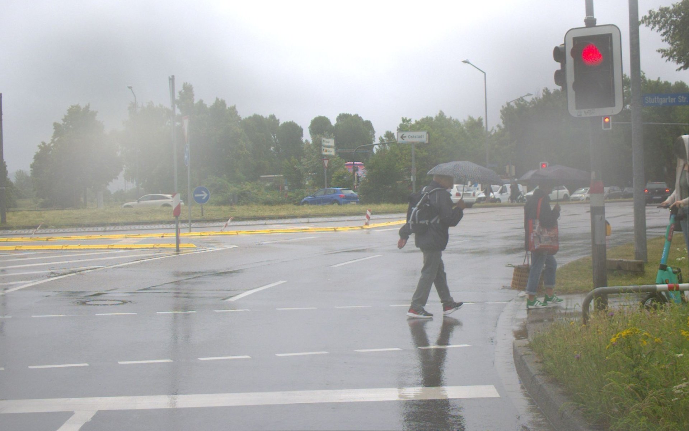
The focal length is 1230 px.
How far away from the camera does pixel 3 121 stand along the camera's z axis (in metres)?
38.6

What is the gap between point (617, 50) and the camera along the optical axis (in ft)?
44.7

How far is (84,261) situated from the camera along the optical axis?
911 inches

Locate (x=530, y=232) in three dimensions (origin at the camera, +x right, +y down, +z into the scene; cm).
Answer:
(225, 25, 1473)

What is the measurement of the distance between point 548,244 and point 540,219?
0.31m

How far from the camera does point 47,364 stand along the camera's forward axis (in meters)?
10.4

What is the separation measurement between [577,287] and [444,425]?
3555mm

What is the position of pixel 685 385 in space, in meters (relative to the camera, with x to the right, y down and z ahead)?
(1.78, 0.90, 6.37)

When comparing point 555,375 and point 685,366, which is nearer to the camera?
point 685,366

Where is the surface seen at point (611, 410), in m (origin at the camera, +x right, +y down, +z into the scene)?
(1.48, 1.09, 6.77)

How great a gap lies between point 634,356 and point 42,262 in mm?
17849

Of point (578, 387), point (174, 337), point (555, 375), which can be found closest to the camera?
point (578, 387)

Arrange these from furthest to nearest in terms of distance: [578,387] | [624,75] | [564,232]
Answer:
[564,232], [624,75], [578,387]

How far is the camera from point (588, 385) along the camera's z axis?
7.74m

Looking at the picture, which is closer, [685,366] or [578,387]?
[685,366]

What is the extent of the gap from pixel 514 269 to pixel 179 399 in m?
6.78

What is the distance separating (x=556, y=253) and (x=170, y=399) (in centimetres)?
689

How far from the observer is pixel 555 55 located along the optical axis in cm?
1389

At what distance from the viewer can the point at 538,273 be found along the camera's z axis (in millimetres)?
14875

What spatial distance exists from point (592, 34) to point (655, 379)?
7614mm

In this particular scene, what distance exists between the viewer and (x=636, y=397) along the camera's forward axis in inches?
256

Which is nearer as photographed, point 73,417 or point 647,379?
point 647,379

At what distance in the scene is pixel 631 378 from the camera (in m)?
7.26
